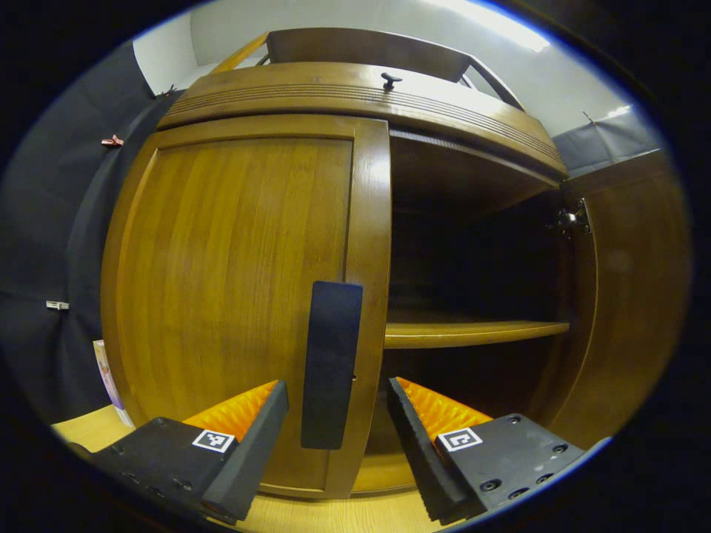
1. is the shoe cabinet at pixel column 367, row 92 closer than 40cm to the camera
yes
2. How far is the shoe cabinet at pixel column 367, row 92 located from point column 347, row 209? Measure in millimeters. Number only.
180
